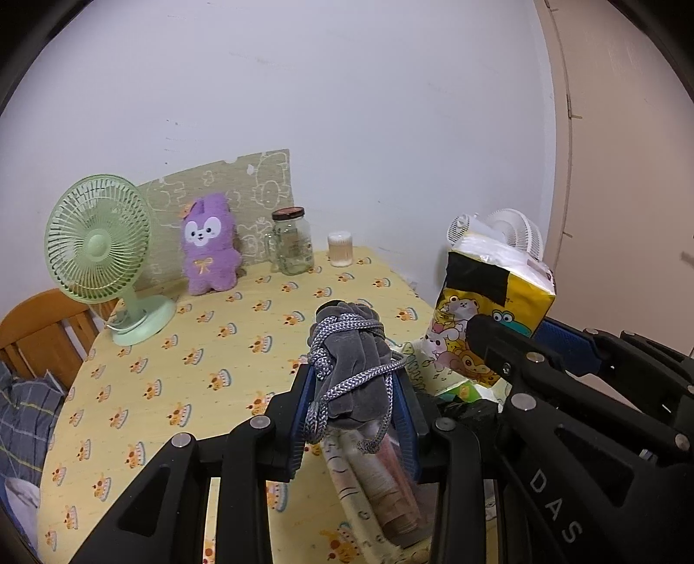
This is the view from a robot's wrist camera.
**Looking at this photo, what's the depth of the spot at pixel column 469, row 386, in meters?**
0.222 m

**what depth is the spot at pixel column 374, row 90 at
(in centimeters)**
52.0 cm

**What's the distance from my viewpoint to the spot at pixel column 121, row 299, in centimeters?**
54.0 cm

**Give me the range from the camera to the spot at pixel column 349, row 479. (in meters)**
0.127 m

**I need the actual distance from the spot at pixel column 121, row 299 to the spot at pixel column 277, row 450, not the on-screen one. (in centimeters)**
77.4 cm

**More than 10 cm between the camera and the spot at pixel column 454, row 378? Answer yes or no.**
yes

